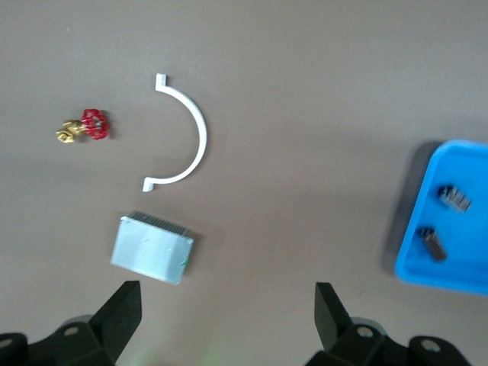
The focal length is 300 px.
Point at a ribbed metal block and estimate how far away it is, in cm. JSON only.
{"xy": [152, 248], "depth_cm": 52.7}
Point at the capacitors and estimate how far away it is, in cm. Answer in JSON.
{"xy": [456, 198], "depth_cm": 50.0}
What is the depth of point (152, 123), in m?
0.505
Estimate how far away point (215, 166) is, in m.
0.522
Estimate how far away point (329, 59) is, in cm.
47.0
